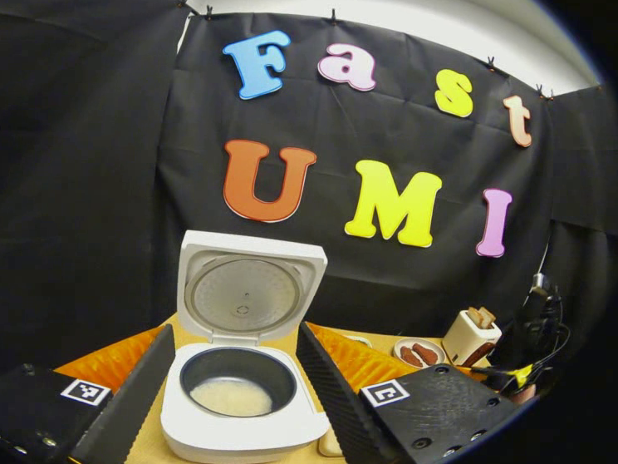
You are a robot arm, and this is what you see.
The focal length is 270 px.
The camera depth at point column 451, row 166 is 34 in.
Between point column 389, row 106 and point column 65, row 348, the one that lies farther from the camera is point column 389, row 106.
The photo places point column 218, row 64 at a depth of 31 in.
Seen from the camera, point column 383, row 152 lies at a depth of 34 in.
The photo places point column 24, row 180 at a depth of 13 in.
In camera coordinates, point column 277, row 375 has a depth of 16 in.
